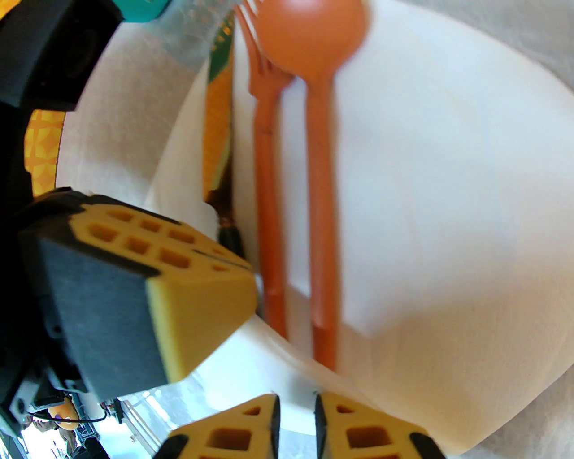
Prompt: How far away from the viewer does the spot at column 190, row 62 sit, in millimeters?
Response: 138

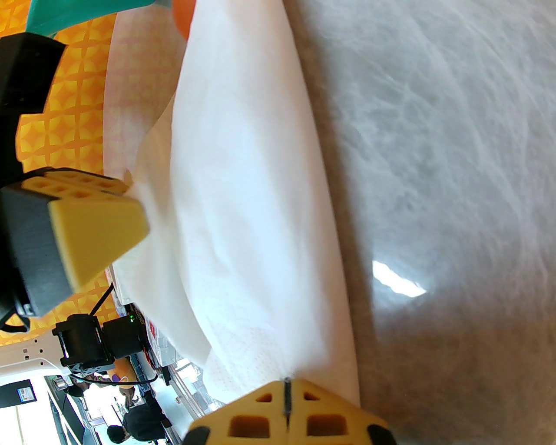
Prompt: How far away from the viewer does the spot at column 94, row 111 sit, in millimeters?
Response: 472

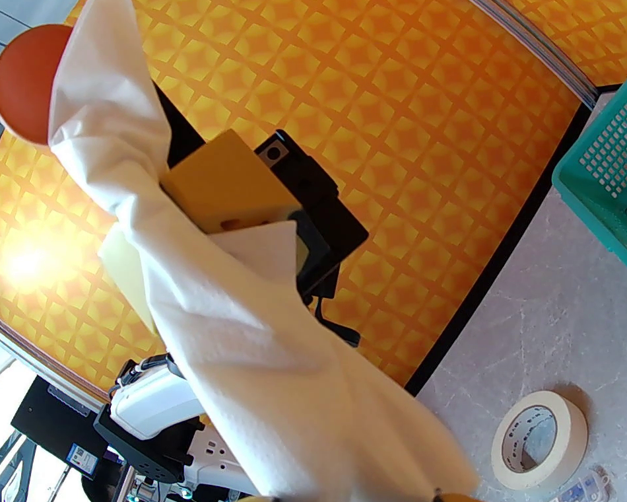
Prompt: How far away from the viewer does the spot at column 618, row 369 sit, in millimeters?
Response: 380

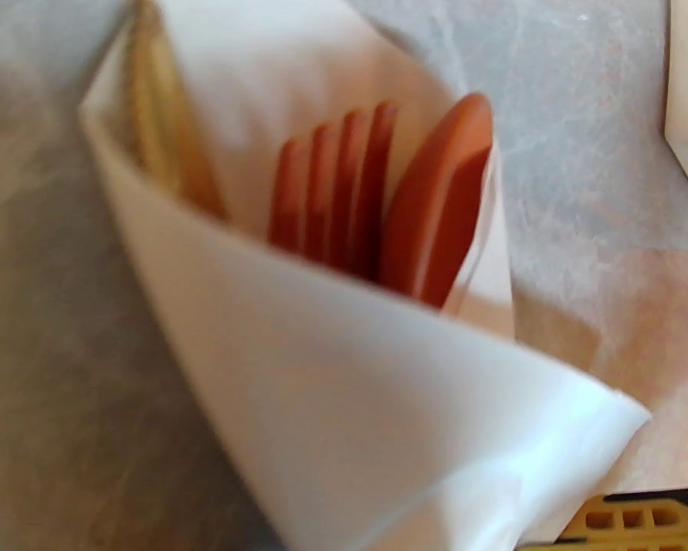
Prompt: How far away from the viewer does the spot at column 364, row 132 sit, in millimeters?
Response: 79

